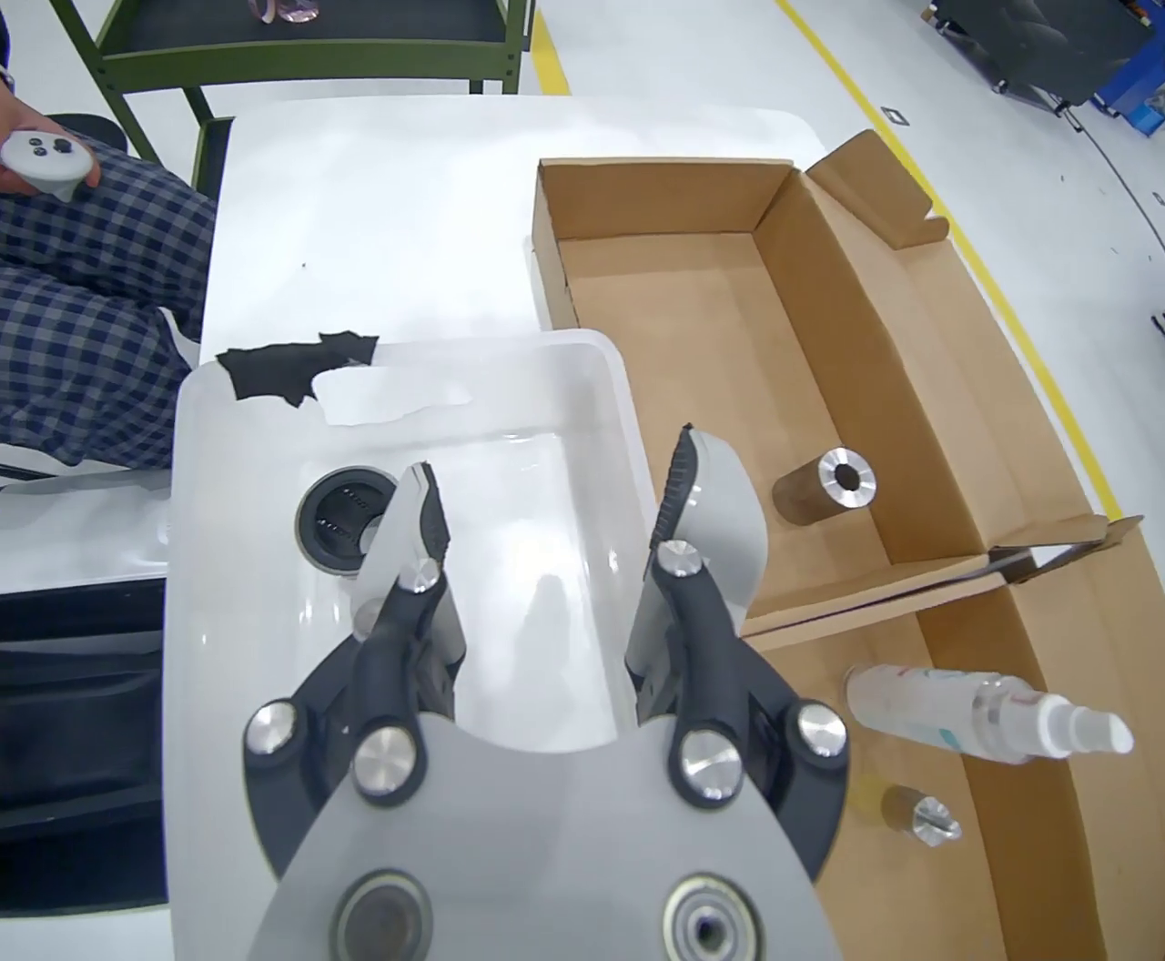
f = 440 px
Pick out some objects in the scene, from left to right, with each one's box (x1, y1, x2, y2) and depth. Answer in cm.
green metal cart: [49, 0, 527, 187]; 57.7 cm
white plastic bin: [164, 331, 655, 957]; 29.7 cm
cardboard box: [533, 132, 1165, 961]; 36.4 cm
metal cylinder: [772, 447, 876, 526]; 27.1 cm
white spray bottle: [845, 665, 1134, 764]; 17.5 cm
metal cylinder: [881, 785, 962, 847]; 21.3 cm

